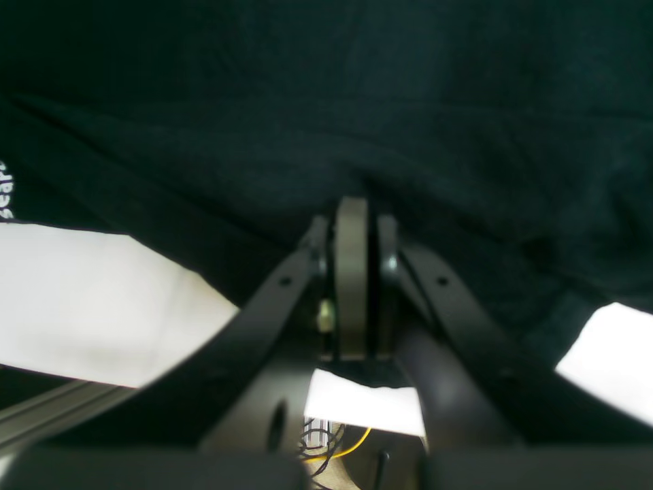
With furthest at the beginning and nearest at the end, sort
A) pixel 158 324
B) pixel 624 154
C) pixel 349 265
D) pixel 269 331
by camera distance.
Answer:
pixel 158 324 → pixel 624 154 → pixel 349 265 → pixel 269 331

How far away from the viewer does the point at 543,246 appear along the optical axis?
0.457 feet

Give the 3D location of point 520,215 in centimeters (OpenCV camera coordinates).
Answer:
(7.6, -1.2, 13.8)

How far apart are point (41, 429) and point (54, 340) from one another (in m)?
0.101

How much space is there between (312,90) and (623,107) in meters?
0.124

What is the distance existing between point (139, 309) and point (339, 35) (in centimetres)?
15.8

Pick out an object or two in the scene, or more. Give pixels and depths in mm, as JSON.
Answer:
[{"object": "cloth", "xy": [405, 102], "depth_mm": 146}]

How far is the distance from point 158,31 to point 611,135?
18.3cm

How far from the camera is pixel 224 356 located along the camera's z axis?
0.064 m

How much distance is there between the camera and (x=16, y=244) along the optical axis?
0.207 metres

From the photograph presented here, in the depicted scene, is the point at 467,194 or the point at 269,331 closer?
the point at 269,331

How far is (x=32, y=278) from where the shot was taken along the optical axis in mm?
207

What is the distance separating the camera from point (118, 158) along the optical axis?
0.160 metres

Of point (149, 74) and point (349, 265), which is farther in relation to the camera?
point (149, 74)

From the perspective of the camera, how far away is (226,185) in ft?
0.492

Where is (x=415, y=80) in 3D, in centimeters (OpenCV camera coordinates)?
(3.6, -6.6, 14.6)

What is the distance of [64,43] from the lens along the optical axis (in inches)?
6.42

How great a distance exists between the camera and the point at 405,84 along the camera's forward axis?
0.480 ft
